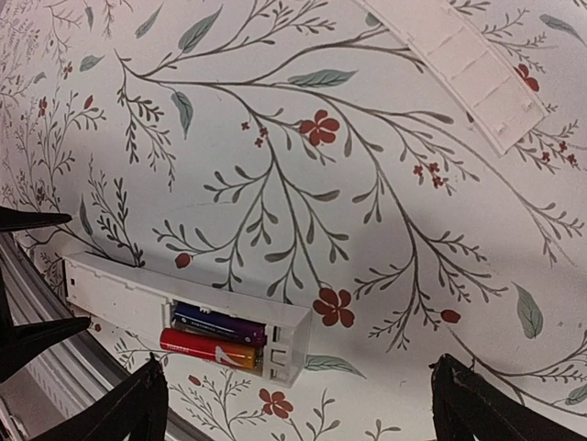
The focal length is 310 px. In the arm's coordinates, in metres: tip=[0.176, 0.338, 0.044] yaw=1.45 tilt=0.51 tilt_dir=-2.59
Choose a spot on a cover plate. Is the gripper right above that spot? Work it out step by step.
Cover plate: at (481, 69)
Spot straight below the gripper: (326, 336)
Offset right in the image ≈ 0.067 m
Offset up in the image ≈ 0.108 m
Image right, in the arm's axes = (cos(yaw), sin(yaw)) = (cos(1.45), sin(1.45)) = (0.121, 0.993)
Image up, in the arm's axes = (-sin(yaw), cos(yaw)) = (-0.993, 0.121)
Move = offset right × image right + offset up × image up = 0.067 × (0.121, 0.993) + 0.108 × (-0.993, 0.121) = (-0.099, 0.080) m
Goal = tip + move = (0.176, 0.338) + (-0.099, 0.080) = (0.077, 0.418) m
Distance to move = √((-0.099)² + 0.080²) = 0.127 m
Lined up (within 0.02 m)? 0.127 ≥ 0.02, so no
